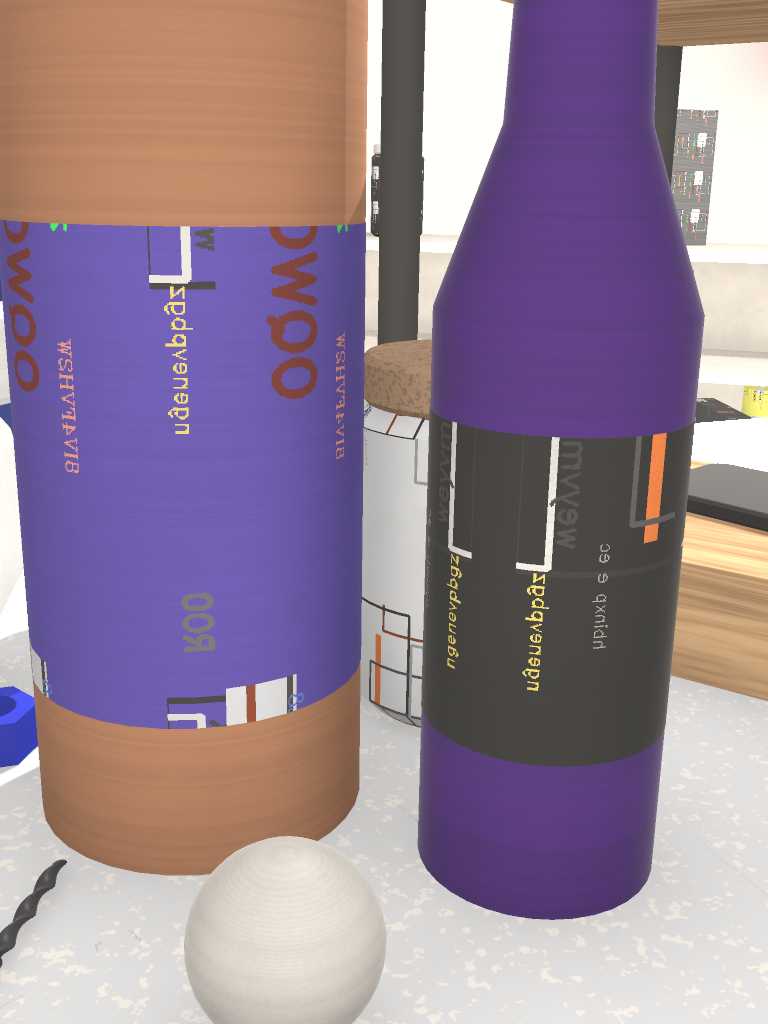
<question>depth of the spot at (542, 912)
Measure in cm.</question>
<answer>26.0</answer>
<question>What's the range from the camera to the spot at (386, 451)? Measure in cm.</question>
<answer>32.8</answer>
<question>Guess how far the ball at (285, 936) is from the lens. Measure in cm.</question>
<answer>20.3</answer>
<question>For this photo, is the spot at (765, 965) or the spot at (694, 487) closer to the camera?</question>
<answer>spot at (765, 965)</answer>
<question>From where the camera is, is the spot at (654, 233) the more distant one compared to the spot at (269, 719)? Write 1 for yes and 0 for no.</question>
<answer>0</answer>
